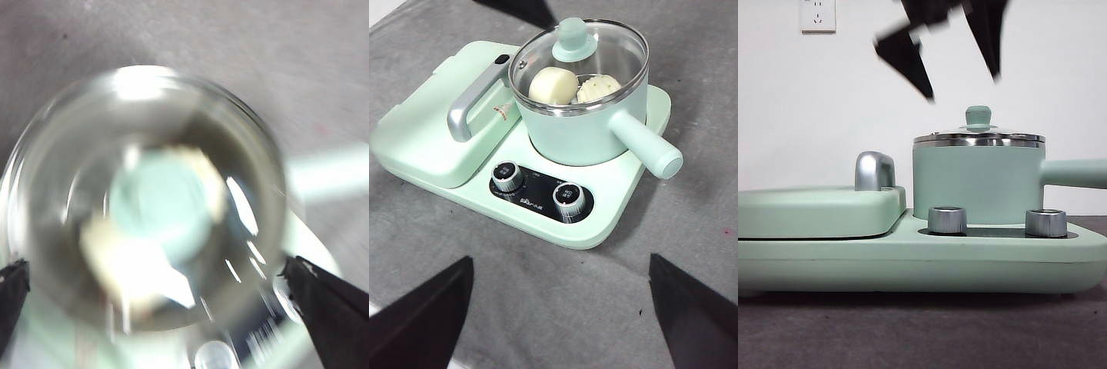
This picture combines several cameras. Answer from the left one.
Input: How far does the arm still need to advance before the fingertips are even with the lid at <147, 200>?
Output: 43 mm.
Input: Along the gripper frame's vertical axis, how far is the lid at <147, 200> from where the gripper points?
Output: 8 mm up.
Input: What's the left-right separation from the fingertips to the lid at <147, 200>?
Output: 7 mm left.
